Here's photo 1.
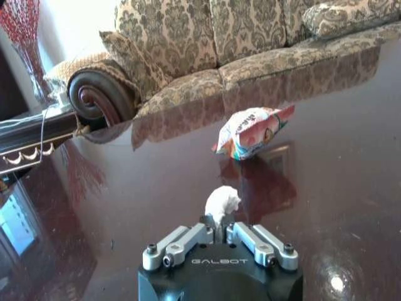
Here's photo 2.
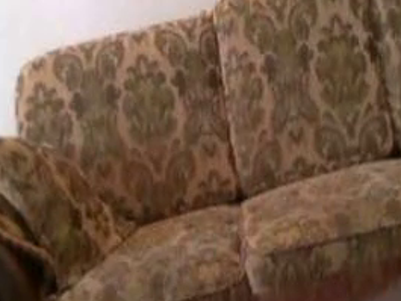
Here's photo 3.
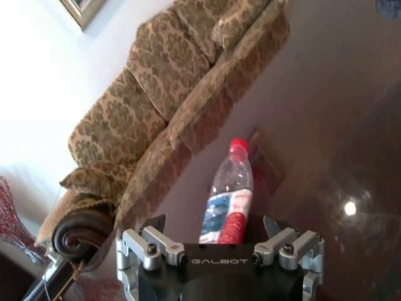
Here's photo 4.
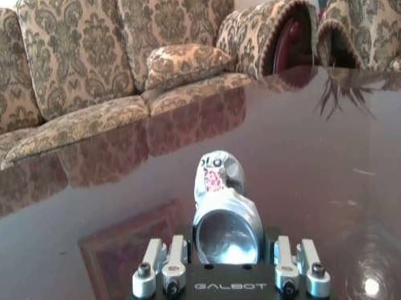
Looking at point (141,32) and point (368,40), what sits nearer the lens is point (368,40).
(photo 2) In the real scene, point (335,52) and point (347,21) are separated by 0.09 m, point to point.
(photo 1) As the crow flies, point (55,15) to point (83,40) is 0.26 m.
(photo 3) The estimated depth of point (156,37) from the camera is 1.65 m.
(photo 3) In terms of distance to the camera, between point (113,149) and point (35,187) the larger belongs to point (35,187).
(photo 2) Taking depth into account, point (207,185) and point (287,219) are 0.50 m apart.
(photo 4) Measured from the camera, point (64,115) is 1.32 m away.
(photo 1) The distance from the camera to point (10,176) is 1.28 m.
